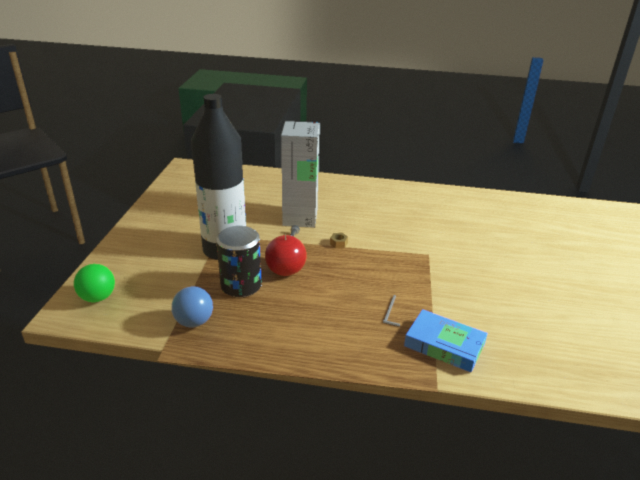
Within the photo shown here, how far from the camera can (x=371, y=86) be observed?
4.769 meters

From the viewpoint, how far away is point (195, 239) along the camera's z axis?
3.818 ft

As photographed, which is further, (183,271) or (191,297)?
(183,271)

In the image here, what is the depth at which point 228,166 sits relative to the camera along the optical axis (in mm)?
1000

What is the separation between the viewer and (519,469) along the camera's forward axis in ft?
5.838

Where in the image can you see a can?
(239, 261)

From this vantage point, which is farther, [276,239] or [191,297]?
[276,239]

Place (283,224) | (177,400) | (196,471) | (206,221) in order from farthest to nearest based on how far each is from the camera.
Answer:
(177,400)
(196,471)
(283,224)
(206,221)

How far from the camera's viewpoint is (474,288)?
1.053 meters

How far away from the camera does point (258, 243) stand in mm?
976

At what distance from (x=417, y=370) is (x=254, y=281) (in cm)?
32.0

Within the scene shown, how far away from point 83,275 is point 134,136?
3.063 meters

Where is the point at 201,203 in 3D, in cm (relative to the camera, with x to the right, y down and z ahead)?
(-21.8, -6.7, 104.7)

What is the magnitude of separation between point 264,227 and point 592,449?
138.2cm

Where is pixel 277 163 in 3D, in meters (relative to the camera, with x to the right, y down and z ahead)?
(-0.187, -0.337, 2.510)

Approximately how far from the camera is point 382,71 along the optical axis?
511.8 cm

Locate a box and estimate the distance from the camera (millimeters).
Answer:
(300,173), 1142 millimeters

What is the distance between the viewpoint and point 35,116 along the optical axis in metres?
4.046

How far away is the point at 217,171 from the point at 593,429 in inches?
63.69
